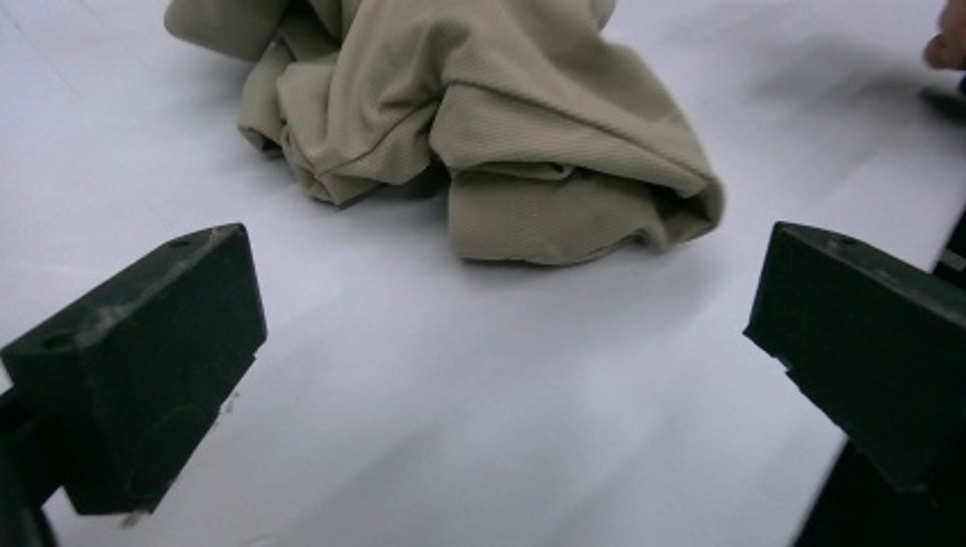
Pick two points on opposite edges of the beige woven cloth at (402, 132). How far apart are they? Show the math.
Actual size ≈ 15.7 cm
Edge pixels: (244, 132), (693, 132)
Size in pixels = 693 - 244 = 449 px
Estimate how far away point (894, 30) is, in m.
0.35
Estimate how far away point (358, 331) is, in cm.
14.3
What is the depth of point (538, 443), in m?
0.13
